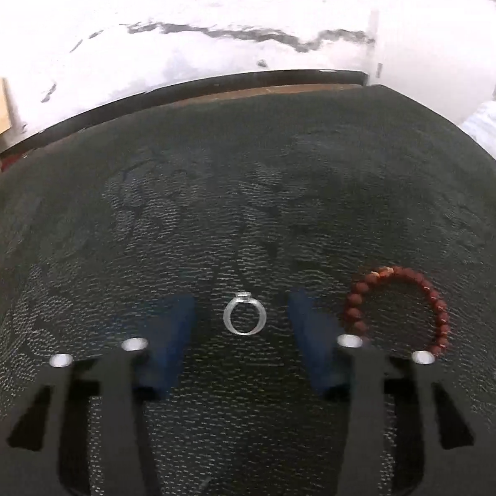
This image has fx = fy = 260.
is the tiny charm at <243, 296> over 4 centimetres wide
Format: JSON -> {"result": false}
